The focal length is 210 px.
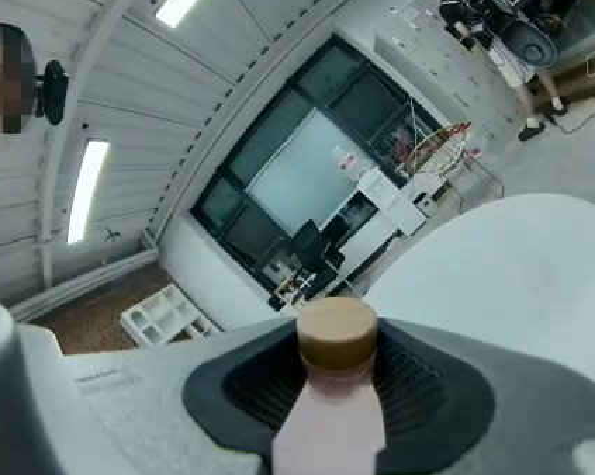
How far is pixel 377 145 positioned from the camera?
2.472 meters

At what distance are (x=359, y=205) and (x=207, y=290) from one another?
2.762 meters

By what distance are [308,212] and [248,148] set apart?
4.419 feet

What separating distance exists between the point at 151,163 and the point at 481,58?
4.006 metres

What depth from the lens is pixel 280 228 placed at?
318.5 cm

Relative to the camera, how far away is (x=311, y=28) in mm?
1942

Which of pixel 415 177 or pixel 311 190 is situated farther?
pixel 311 190

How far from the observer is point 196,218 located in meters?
3.541

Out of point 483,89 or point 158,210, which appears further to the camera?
point 158,210

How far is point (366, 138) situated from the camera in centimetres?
249.8

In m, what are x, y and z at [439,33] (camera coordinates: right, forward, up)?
(1.337, 1.264, 2.090)

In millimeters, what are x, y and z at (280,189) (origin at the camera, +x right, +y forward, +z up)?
(-255, 3061, 696)

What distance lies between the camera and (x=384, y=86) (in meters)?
2.234

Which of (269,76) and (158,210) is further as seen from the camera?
(158,210)

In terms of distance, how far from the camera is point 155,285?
3.393m

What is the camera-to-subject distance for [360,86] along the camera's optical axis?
232.6cm

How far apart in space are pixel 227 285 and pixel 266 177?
176.4 centimetres

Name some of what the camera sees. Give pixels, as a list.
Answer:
- tan cap (338,335)
